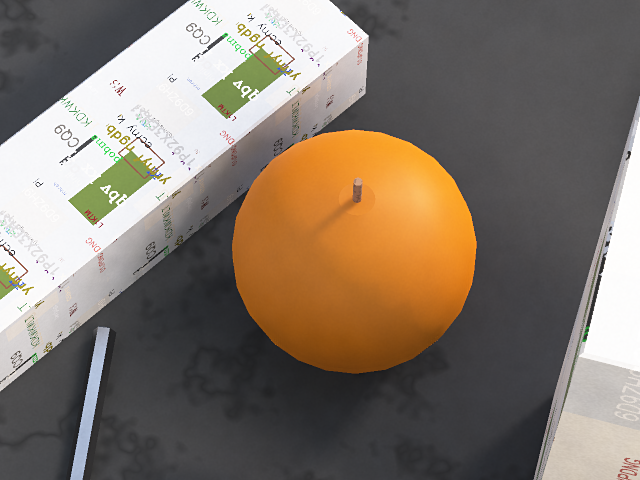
<question>Estimate depth: pixel <409, 446>. (in inches) Format: JSON</question>
<answer>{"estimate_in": 24.7}</answer>
<question>At what distance from the camera does pixel <213, 187> appear? (in inches) Format: JSON</question>
<answer>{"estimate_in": 25.3}</answer>
<question>What distance is there between pixel <409, 446> and pixel <573, 306>? (in inches) Format: JSON</question>
<answer>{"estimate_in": 2.7}</answer>
<question>Checking: how far is pixel <303, 142> from my camera right now? (in inches) Format: JSON</question>
<answer>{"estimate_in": 24.1}</answer>
<question>how far away is pixel <331, 165> from the camera in this shot
(in inches) Format: JSON</question>
<answer>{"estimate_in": 23.5}</answer>
<question>distance camera pixel <46, 267>
(in inches) Format: JSON</question>
<answer>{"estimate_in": 24.1}</answer>
<question>How far is pixel <300, 421> from me, looking through this camera? (in inches) Format: JSON</question>
<answer>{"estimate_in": 24.8}</answer>
